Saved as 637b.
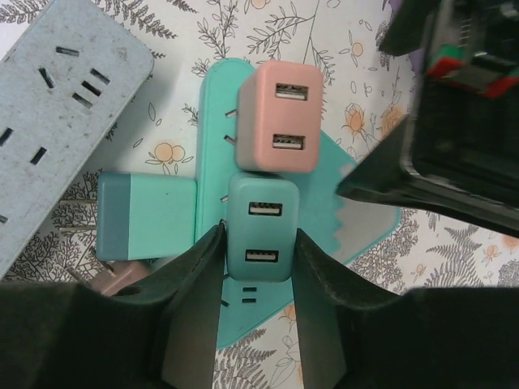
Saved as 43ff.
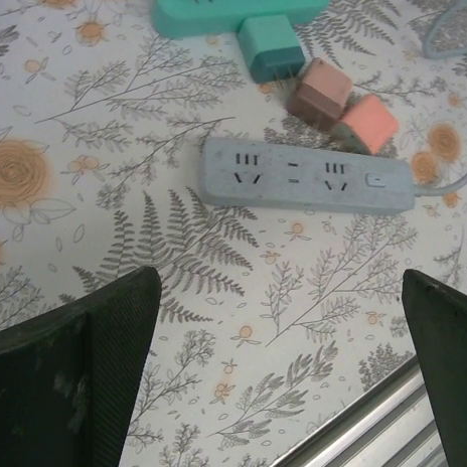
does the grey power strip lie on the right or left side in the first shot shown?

left

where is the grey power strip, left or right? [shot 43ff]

right

